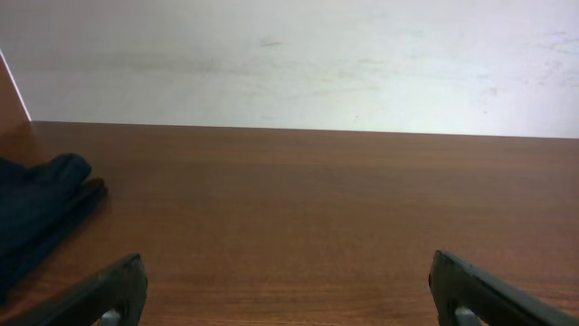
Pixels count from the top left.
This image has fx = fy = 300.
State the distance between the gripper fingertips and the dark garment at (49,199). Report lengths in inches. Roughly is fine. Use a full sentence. The gap between the jaw tips and the dark garment at (49,199) is about 14 inches.
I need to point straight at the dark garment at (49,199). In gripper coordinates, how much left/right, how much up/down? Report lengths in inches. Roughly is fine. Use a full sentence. The in-plane displacement from the gripper axis to the dark garment at (49,199) amounts to 11 inches left and 4 inches down.
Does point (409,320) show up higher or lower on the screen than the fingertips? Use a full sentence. In the picture, point (409,320) appears lower than the fingertips.
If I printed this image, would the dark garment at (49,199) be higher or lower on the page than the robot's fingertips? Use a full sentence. In the image, the dark garment at (49,199) appears higher than the robot's fingertips.
